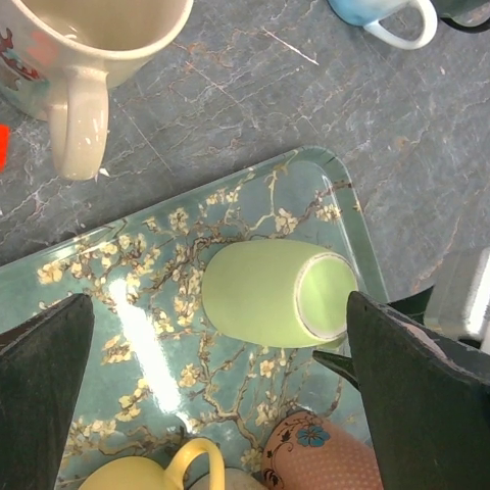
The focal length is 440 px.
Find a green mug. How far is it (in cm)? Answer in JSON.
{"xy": [278, 283], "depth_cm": 28.1}
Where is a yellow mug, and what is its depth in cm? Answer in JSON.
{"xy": [134, 469], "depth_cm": 30.1}
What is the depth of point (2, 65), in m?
0.236
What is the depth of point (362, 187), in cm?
45.3
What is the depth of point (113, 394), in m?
0.314
